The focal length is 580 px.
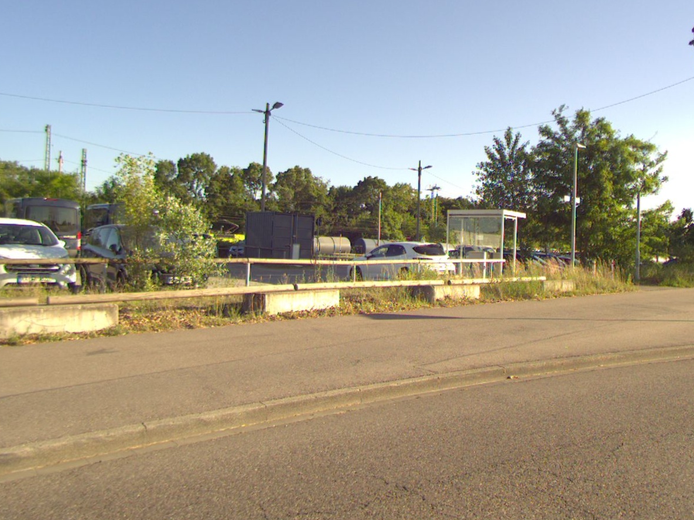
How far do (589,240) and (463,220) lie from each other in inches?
216

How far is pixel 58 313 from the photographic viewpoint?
318 inches

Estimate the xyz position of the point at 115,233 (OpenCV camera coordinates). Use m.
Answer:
(-4.37, -0.49, 11.21)

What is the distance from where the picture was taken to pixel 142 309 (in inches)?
363

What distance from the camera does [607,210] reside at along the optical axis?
79.6ft

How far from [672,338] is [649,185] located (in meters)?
18.8

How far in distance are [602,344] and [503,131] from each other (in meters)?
17.7

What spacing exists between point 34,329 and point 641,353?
813 centimetres

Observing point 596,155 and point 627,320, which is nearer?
point 627,320

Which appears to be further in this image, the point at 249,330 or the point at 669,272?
the point at 669,272

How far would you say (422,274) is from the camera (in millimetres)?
12762

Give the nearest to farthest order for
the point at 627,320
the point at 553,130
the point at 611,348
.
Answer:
the point at 611,348 < the point at 627,320 < the point at 553,130

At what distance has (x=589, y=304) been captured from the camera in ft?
39.3

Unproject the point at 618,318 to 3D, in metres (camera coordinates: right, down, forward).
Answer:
(4.89, 1.01, 10.15)

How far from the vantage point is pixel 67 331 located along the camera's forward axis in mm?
7770

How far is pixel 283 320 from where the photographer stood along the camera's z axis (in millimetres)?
8846

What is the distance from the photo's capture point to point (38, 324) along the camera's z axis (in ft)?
25.5

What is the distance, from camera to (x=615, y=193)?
24755 mm

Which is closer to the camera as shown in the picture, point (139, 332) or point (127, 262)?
point (139, 332)

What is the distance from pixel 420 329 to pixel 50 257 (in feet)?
22.4

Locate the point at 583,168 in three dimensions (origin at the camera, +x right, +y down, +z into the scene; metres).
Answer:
(9.41, -3.47, 22.26)

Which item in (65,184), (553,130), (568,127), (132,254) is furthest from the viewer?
(65,184)

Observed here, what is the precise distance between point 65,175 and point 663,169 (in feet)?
115
